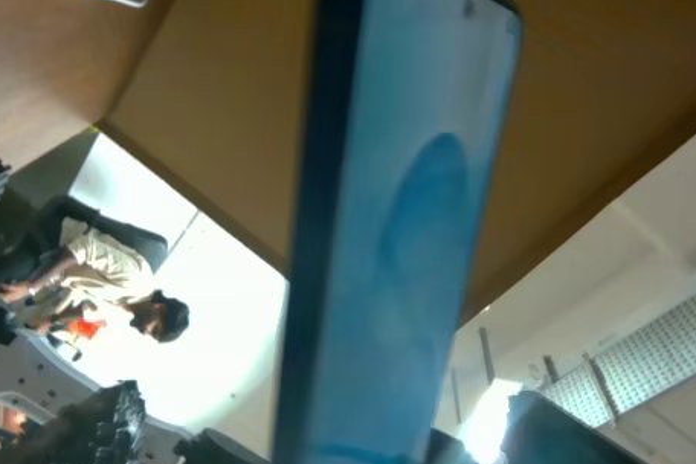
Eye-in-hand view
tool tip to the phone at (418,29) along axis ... 2.1 centimetres
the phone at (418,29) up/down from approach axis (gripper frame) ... up: 6.7 centimetres
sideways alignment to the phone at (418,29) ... right: 1.5 centimetres
